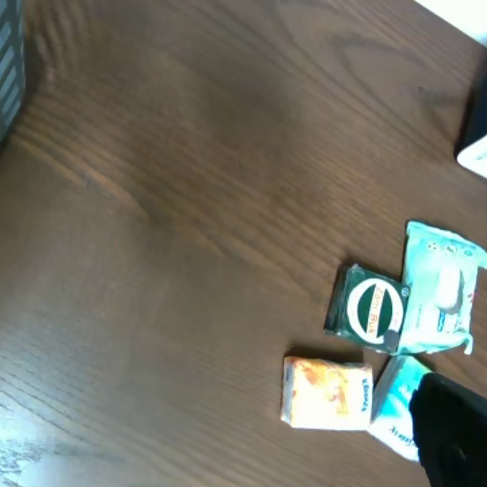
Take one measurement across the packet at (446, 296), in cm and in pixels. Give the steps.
True span ≈ 11.1 cm
Edge pixels: (442, 349), (452, 233)
Span in pixels = √((452 - 442)² + (349 - 233)²) = 116 px
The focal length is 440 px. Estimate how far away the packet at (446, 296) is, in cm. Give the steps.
Depth = focal length · true span / span in pixels = 440 · 11.1 / 116 = 42.1 cm
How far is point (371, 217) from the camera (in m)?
0.42
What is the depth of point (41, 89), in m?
0.36
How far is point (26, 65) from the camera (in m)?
0.37
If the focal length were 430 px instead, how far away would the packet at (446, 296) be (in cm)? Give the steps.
Depth = focal length · true span / span in pixels = 430 · 11.1 / 116 = 41.1 cm
